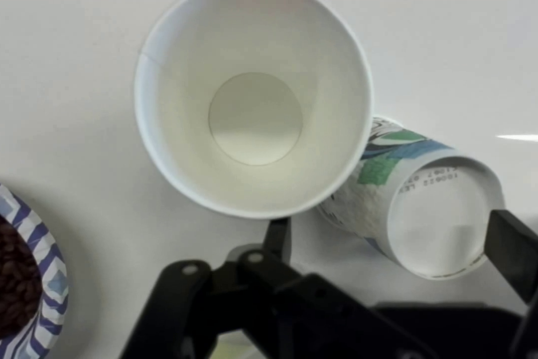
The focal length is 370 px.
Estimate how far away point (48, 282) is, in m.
0.213
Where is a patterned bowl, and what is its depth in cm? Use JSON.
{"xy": [27, 345], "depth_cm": 22.0}
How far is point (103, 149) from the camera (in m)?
0.239
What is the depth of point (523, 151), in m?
0.302
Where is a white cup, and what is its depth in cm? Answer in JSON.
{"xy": [252, 81], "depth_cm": 24.4}
